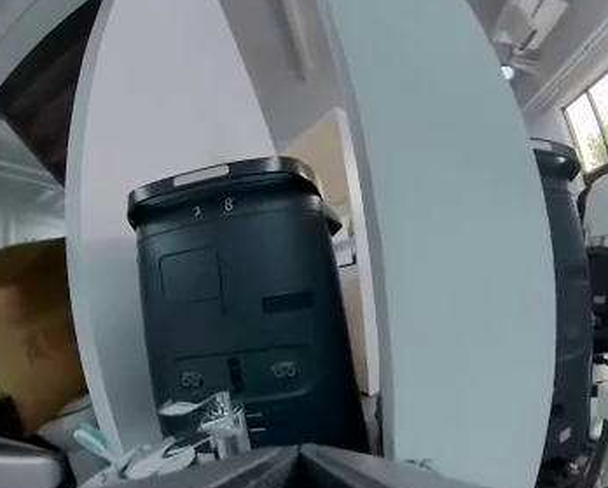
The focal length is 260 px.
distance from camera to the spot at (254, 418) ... 523 millimeters
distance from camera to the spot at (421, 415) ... 244 millimeters
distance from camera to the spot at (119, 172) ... 858 millimeters
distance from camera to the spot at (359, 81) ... 320 millimeters
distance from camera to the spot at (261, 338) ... 568 millimeters
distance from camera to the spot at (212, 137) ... 1715 millimeters
